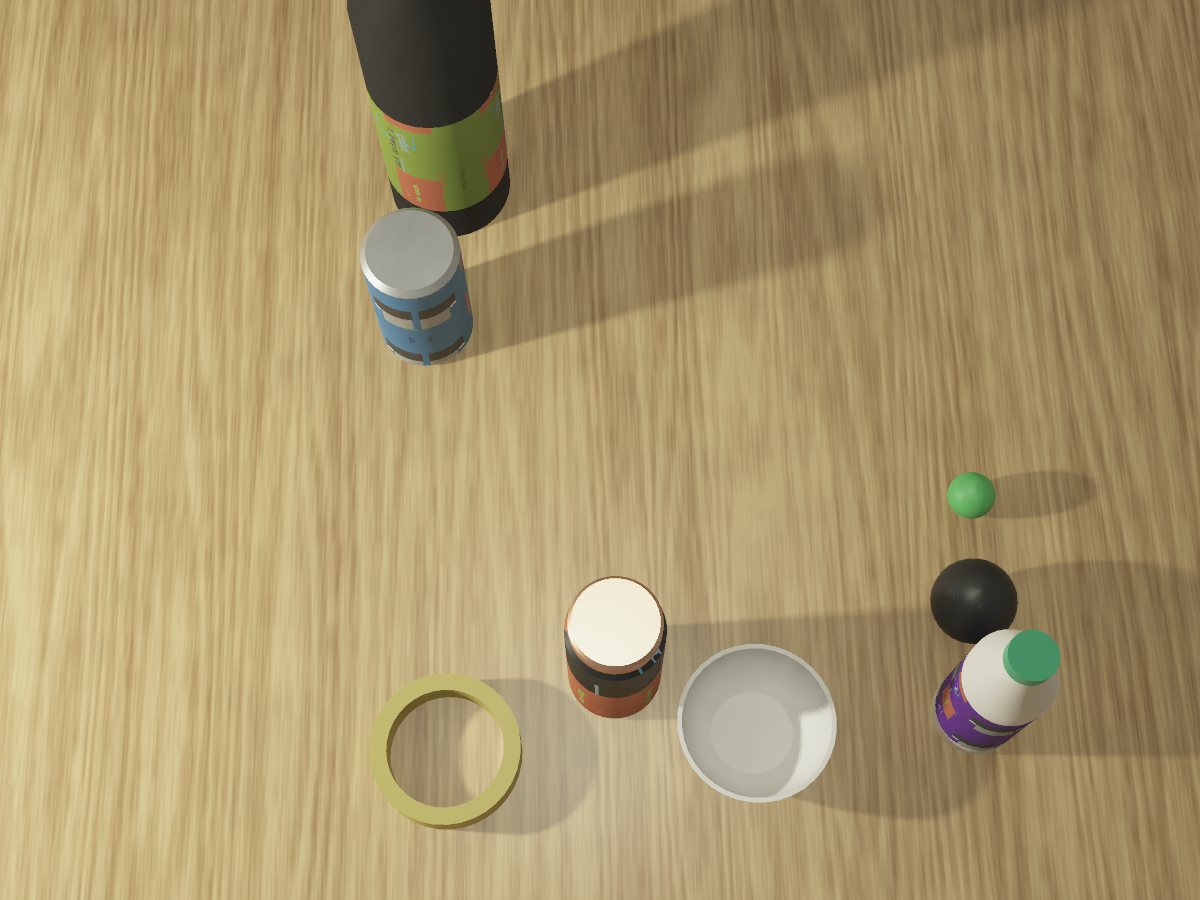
Compute the depth of the ball at (973, 600) in camera coordinates.
[A] 0.650 m [B] 1.094 m [C] 1.842 m
B
Depth estimate for the jar at (615, 646), please.
[A] 0.580 m [B] 2.915 m [C] 0.993 m [D] 1.702 m
C
The spot at pixel (820, 753) — depth?
[A] 1.087 m [B] 0.309 m [C] 0.580 m [D] 2.040 m
A
The bottle at (997, 690) vs the spot at pixel (701, 25): is the first one nearer the camera?
[A] Yes [B] No
A
